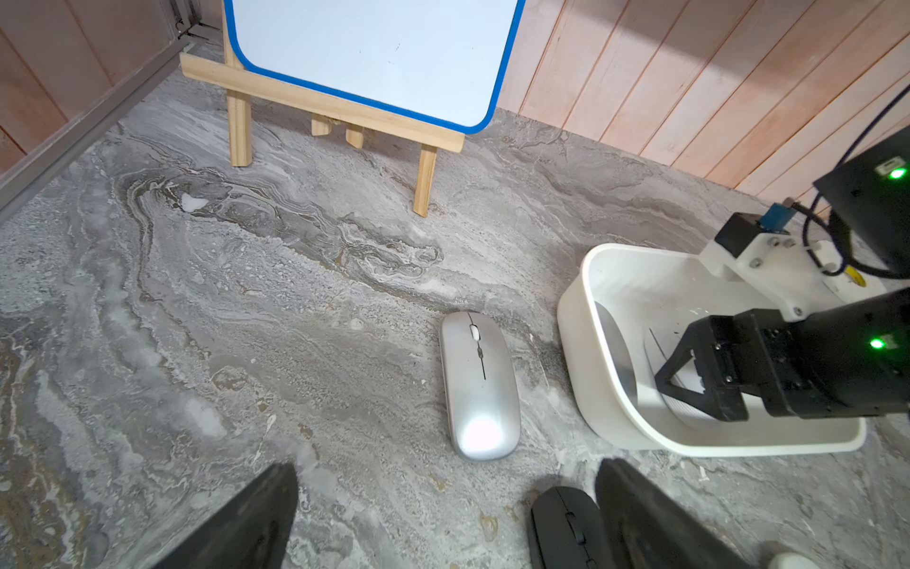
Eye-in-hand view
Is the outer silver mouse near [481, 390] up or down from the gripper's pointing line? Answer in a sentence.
In the end effector's frame, the vertical direction toward the outer silver mouse near [481, 390] is down.
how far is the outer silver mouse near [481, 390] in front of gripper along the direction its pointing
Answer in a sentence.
Depth-wise, along the approach, the outer silver mouse near [481, 390] lies in front of the fingers by 11.4 cm.
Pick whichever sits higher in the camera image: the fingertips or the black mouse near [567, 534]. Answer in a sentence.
In the camera image, the fingertips appear higher than the black mouse near [567, 534].
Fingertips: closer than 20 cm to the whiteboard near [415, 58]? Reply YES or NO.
NO
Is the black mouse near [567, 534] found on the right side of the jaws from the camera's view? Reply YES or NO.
YES
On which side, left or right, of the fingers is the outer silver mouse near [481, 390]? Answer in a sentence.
The lateral correction needed for the outer silver mouse near [481, 390] is to the right.
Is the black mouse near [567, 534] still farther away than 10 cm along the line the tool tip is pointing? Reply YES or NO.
NO
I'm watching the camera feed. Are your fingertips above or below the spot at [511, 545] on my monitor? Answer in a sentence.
The fingertips appear above the spot at [511, 545] in the photo.
